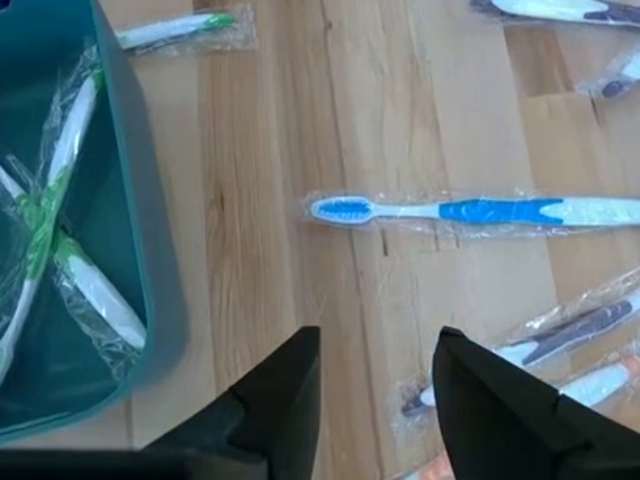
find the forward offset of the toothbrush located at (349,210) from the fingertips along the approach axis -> Around 152 millimetres
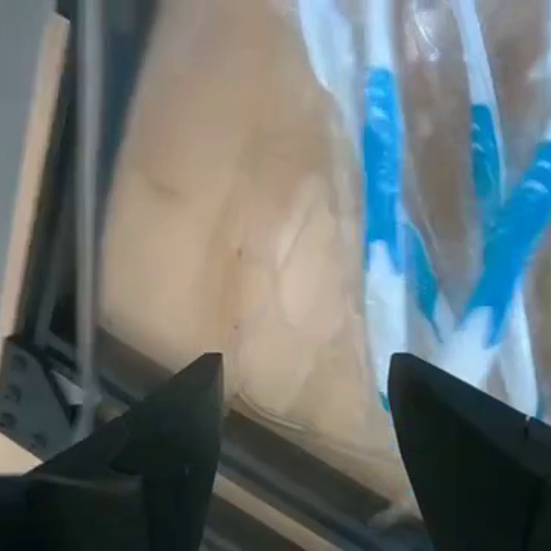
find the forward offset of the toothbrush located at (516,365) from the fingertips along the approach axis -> Around 56 millimetres
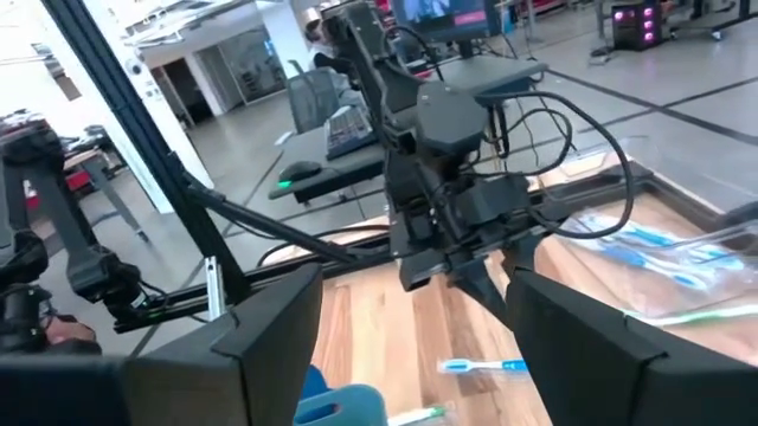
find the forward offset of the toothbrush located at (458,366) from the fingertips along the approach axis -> Around 261 millimetres
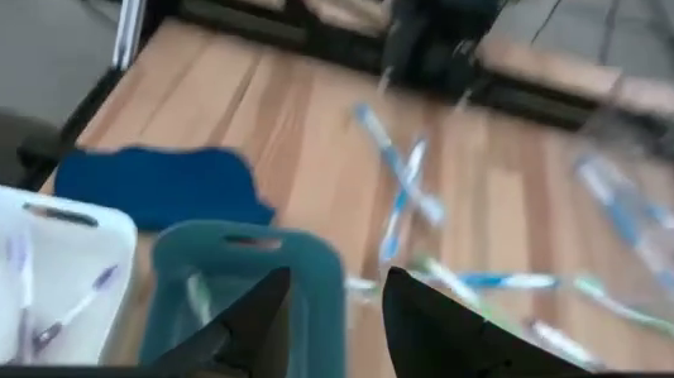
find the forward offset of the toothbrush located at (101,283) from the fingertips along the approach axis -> Around 191 millimetres
